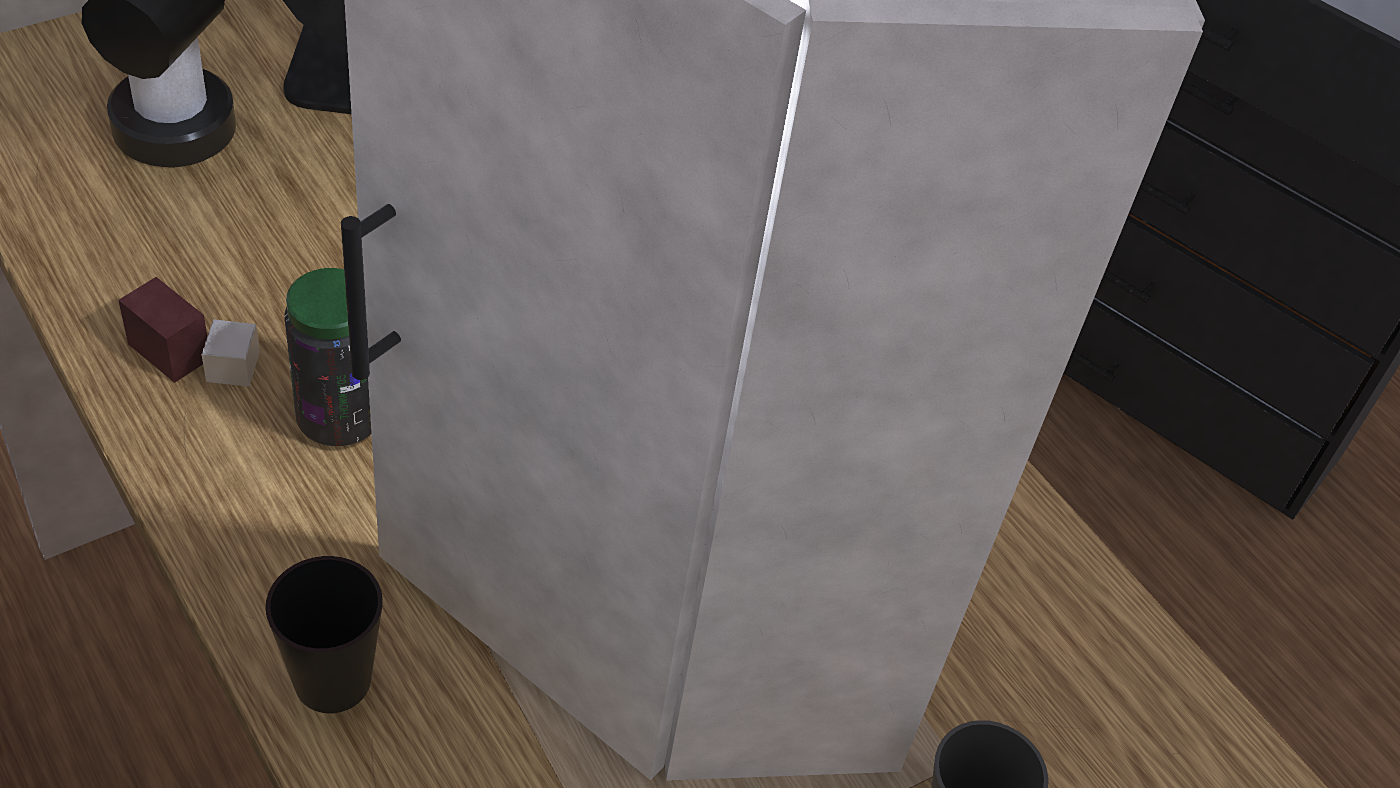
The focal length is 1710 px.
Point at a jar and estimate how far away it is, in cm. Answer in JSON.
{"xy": [324, 361], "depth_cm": 124.2}
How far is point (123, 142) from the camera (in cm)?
149.4
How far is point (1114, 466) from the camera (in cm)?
243.8
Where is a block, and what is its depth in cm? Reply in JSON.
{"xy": [164, 328], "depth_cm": 131.8}
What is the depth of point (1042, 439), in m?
2.457
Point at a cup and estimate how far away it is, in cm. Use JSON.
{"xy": [326, 619], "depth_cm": 118.5}
